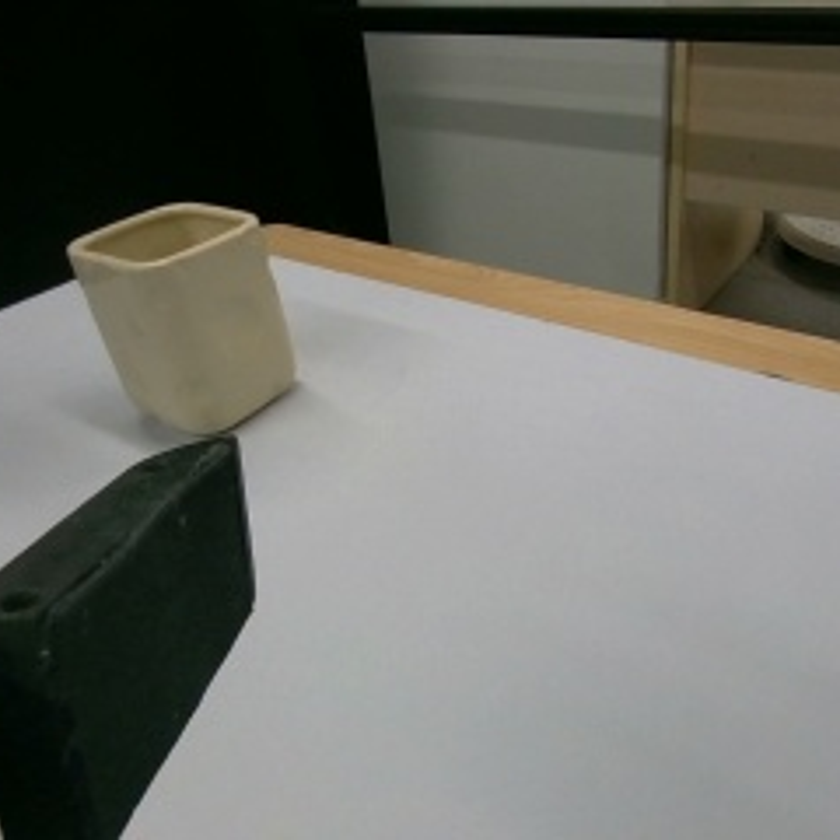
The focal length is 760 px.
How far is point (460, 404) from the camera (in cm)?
44.0
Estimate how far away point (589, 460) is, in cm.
38.8
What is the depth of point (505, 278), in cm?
62.4
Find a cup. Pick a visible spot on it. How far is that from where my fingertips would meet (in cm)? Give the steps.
Where the fingertips would meet: at (580, 463), depth ≈ 11.2 cm
Cup: at (169, 267), depth ≈ 36.7 cm
Ahead = object depth − fingertip depth = 36.7 − 11.2 = 25.5 cm
Right of the fingertips ≈ -17.9 cm
Down from the fingertips ≈ -8.0 cm
Total distance = √(ahead² + right² + down²) = √(25.5² + (-17.9)² + (-8.0)²) = 32.2 cm
